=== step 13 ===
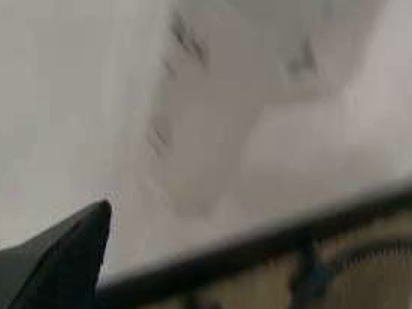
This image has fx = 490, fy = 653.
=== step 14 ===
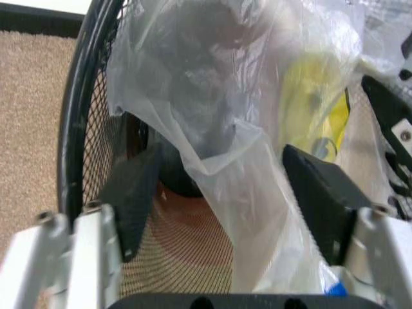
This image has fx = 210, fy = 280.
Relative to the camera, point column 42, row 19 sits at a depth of 0.402 metres.
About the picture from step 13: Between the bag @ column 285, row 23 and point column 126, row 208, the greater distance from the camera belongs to point column 126, row 208.
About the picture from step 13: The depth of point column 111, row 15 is 0.374 metres.
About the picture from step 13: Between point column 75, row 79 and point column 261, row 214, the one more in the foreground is point column 75, row 79.
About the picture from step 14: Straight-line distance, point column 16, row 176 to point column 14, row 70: 0.156 metres.
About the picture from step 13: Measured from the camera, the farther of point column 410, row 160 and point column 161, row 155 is point column 410, row 160.
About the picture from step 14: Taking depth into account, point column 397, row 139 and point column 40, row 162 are 0.503 metres apart.
